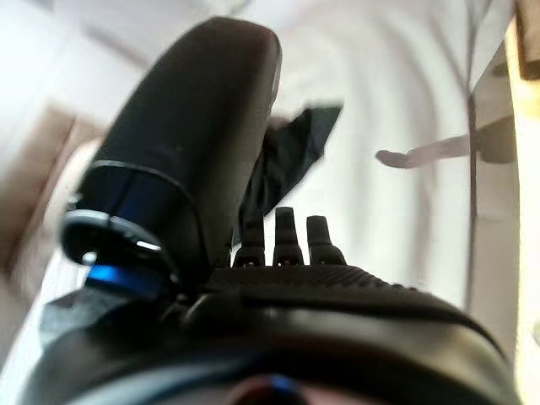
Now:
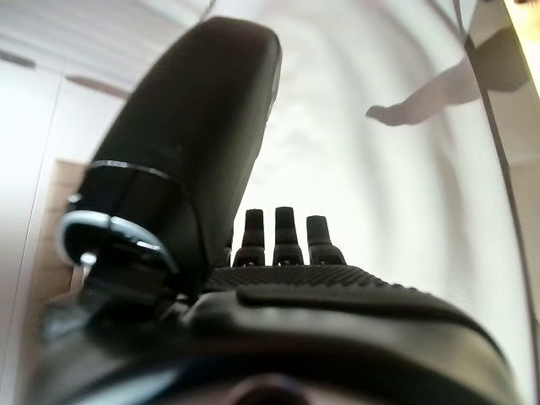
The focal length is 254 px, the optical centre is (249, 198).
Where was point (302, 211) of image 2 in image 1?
hidden
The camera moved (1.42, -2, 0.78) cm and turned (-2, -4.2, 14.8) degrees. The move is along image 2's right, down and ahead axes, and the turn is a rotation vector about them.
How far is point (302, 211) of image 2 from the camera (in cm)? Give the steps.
In image 1: hidden, so can't triangulate
Depth ≈ 38.7 cm
